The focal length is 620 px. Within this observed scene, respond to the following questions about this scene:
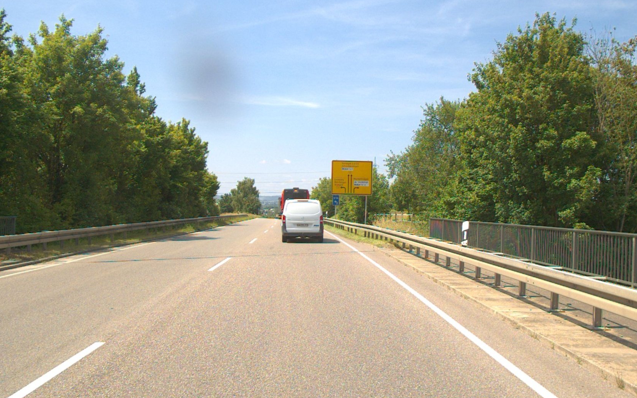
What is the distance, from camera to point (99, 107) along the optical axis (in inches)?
1166

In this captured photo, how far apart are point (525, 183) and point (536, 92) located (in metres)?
3.21

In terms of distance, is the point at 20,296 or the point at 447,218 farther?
the point at 447,218

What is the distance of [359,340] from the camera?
7072mm

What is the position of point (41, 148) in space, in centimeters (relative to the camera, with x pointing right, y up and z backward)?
(-1270, 220, -2836)

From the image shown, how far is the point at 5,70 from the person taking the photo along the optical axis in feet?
68.4

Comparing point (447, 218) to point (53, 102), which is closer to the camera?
point (447, 218)

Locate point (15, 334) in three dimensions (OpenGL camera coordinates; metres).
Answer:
(-3.66, -1.56, -7.46)

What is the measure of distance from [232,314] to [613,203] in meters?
17.7

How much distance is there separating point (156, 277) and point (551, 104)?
13.9 meters

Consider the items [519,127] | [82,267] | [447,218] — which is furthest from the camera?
[447,218]

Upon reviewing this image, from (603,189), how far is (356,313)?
16673 millimetres

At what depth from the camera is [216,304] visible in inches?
385

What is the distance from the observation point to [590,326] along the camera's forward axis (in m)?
7.72

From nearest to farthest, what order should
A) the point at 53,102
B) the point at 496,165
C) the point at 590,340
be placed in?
1. the point at 590,340
2. the point at 496,165
3. the point at 53,102

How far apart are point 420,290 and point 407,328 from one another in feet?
12.5

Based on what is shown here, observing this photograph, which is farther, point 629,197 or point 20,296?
point 629,197

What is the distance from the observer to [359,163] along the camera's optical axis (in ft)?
186

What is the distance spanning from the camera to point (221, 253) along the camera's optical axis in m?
20.8

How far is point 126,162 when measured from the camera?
1439 inches

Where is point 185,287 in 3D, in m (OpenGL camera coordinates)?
(-2.53, -1.61, -11.77)

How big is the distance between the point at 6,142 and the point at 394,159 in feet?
74.4

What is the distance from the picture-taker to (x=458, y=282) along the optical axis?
12268 millimetres
